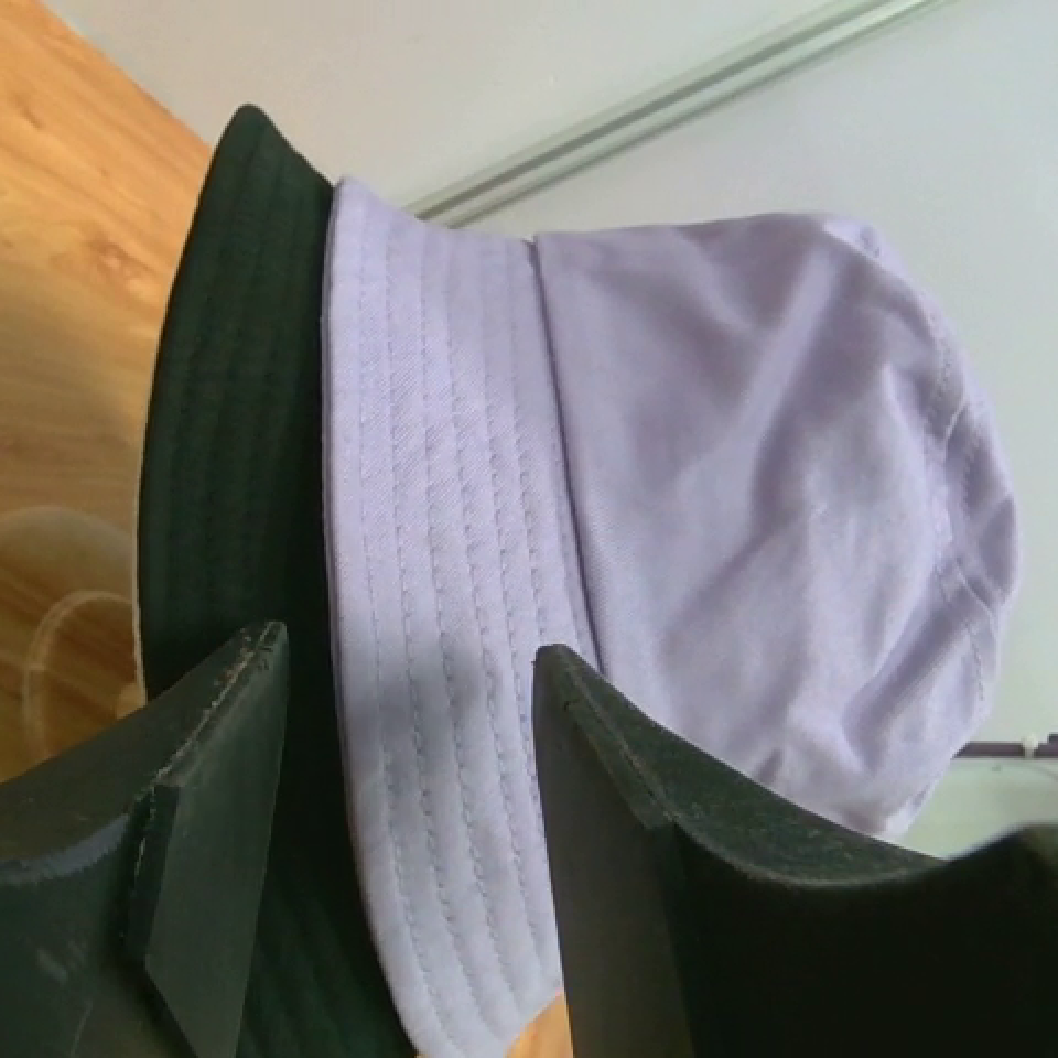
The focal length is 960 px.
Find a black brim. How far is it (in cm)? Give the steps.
Position in the image: (230, 497)
Opposite edges: (138, 600), (327, 582)
Apparent span = sqrt((327 - 138)**2 + (600 - 582)**2) = 190 px
Physical span ~ 3.0 cm
Depth = focal length * physical span / apparent span = 960 * 3.0 / 190 = 15.2 cm
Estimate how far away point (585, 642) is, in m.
0.17
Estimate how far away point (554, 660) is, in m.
0.13
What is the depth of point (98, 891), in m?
0.06
